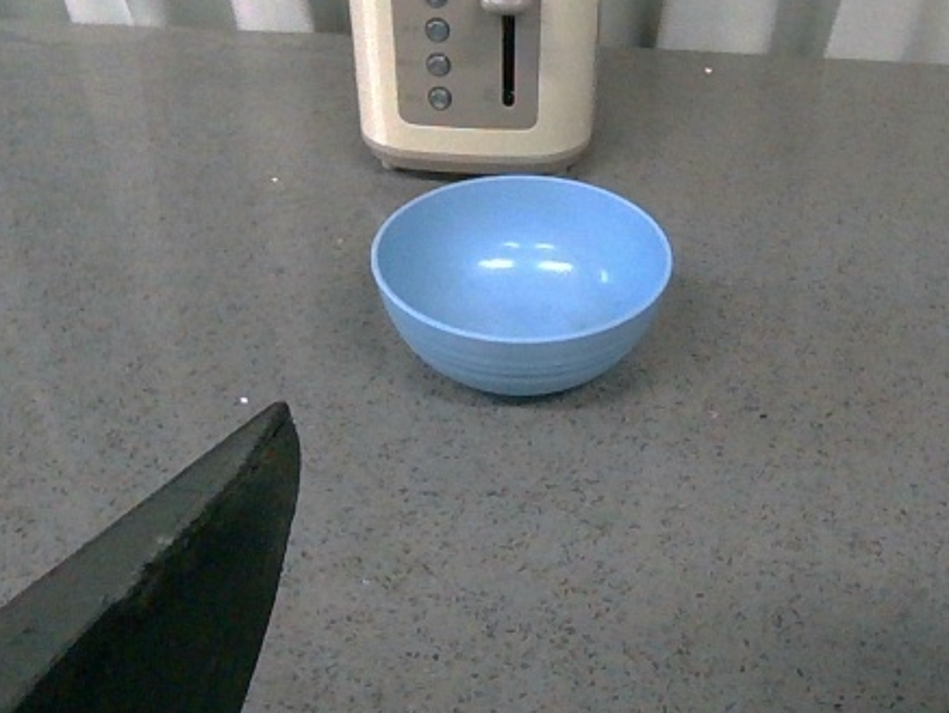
The blue bowl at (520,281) closer than 60 cm to the fingertips?
A) Yes
B) No
A
